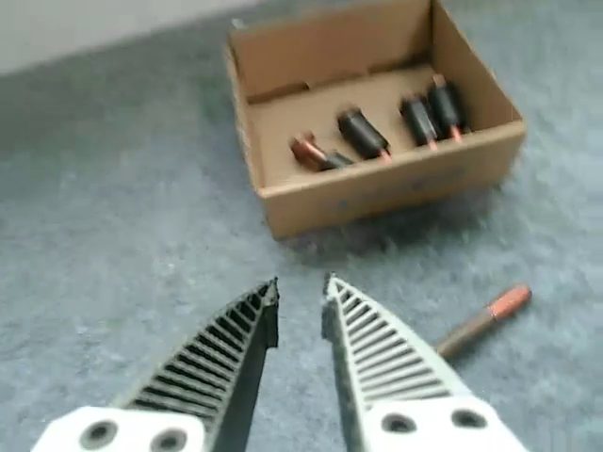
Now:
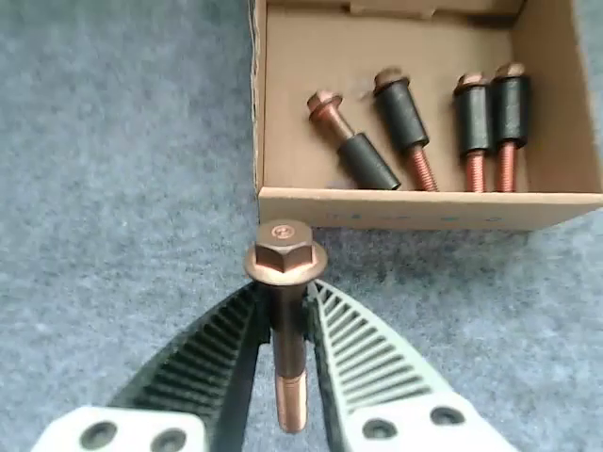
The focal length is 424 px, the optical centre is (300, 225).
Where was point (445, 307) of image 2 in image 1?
[445, 257]
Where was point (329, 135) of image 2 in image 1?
[311, 163]
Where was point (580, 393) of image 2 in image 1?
[595, 289]
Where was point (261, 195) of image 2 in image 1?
[263, 197]
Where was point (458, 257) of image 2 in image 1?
[444, 216]
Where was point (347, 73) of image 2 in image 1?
[317, 125]
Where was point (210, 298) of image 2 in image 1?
hidden
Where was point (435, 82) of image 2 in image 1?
[384, 109]
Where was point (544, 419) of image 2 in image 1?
[571, 322]
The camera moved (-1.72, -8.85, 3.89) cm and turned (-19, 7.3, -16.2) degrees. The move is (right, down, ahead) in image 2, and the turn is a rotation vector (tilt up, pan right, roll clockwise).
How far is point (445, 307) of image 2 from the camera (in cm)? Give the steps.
Match in image 1: (445, 257)
Lens distortion: small
With the camera's turn undone = (445, 257) rotated by (19, -7.3, 16.2) degrees = (394, 149)
Parallax in y = 149 − 307 = -158 px
Pixels from centre = 149 − 225 = -76 px
Depth = (focal length × move down − pixels from centre × move ahead) ÷ parallax = (424 × (-8.85) − (-76) × 3.89) ÷ (-158) = (-3752.4 − (-295.64)) ÷ (-158) = -3456.76 ÷ (-158) = 21.9 cm
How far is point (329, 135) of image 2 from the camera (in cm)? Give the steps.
Match in image 1: (311, 163)
Lens distortion: small
With the camera's turn undone = (311, 163) rotated by (19, -7.3, 16.2) degrees = (296, 6)
Parallax in y = 6 − 135 = -129 px
Pixels from centre = 6 − 225 = -219 px
Depth = (focal length × move down − pixels from centre × move ahead) ÷ parallax = (424 × (-8.85) − (-219) × 3.89) ÷ (-129) = (-3752.4 − (-851.91)) ÷ (-129) = -2900.49 ÷ (-129) = 22.5 cm
